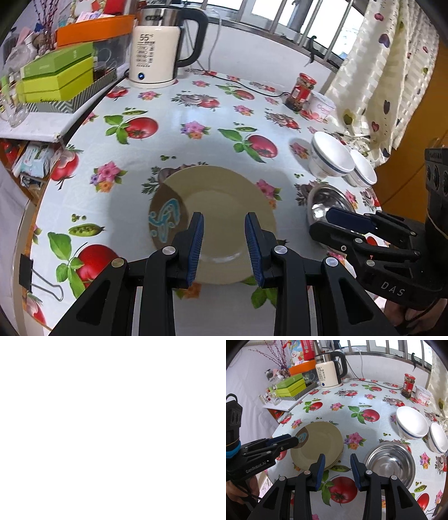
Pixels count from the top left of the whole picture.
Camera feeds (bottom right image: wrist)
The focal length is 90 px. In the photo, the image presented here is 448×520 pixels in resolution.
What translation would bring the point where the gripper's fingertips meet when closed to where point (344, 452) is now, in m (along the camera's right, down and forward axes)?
(0.018, 0.013, 0.092)

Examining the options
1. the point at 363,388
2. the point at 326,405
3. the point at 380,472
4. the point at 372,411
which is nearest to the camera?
the point at 380,472

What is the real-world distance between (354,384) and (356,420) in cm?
32.6

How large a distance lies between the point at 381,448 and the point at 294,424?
0.334 meters

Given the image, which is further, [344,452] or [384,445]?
[344,452]

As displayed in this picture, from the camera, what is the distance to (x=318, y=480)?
0.242 ft

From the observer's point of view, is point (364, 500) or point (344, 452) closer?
point (364, 500)

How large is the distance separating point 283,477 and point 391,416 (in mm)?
344

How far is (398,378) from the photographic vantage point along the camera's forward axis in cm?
39.9

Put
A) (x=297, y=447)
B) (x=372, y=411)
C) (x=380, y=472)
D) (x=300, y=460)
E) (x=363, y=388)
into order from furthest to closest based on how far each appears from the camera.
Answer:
(x=363, y=388) → (x=372, y=411) → (x=297, y=447) → (x=300, y=460) → (x=380, y=472)

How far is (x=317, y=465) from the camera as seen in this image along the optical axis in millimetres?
91

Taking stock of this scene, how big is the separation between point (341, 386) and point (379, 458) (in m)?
0.477

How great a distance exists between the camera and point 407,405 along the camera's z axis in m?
0.289

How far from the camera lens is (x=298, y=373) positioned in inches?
20.50

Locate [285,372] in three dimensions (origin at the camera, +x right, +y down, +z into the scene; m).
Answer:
(-0.537, -0.652, 0.597)

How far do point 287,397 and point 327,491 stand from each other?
24.22 inches

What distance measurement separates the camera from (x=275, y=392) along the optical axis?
520 millimetres

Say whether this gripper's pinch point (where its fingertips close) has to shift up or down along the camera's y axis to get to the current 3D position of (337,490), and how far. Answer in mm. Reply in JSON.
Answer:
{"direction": "down", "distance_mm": 93}

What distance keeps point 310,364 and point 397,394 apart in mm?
619

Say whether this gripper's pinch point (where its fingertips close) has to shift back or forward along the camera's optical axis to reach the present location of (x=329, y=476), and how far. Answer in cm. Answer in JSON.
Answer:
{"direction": "forward", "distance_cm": 6.1}

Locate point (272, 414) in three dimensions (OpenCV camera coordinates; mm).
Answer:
(-852, -258, 867)

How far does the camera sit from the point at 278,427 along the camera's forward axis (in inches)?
13.57

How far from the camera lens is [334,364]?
14.21 inches

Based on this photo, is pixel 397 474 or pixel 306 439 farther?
pixel 306 439

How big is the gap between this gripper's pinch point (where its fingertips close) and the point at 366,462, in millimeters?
68

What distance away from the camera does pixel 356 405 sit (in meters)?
0.330

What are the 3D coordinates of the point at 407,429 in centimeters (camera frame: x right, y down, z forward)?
(16.1, -1.0, 14.6)
